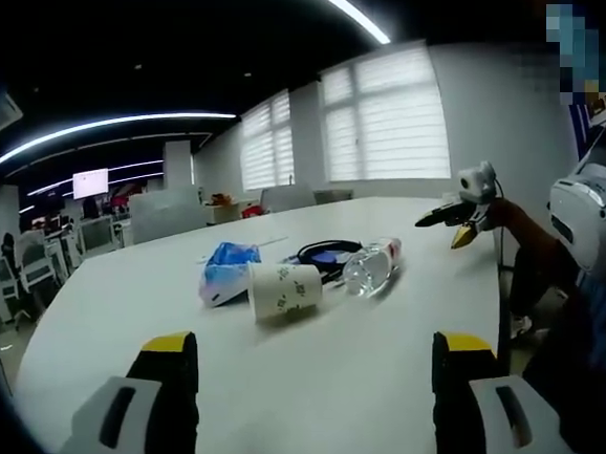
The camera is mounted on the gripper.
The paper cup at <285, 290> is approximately 2.3 inches in width.
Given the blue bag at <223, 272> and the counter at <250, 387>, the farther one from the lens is the blue bag.
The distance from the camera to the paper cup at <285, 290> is 9.4 inches.
